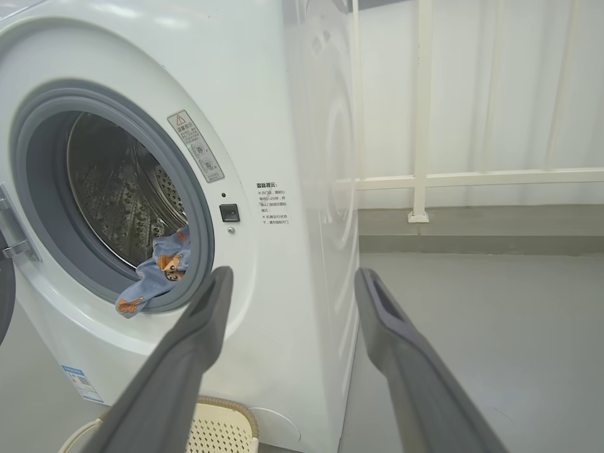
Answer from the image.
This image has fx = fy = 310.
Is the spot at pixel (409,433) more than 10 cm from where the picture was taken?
no
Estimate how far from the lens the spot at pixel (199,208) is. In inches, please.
That's 14.7 in.
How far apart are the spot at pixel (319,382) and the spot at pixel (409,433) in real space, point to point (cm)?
39.6 cm or so.
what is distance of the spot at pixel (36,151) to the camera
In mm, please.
I'd say 433 mm.
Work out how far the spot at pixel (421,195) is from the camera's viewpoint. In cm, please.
Roughly 121.1 cm from the viewpoint.
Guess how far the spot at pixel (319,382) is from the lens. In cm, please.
It's about 41.7 cm away.
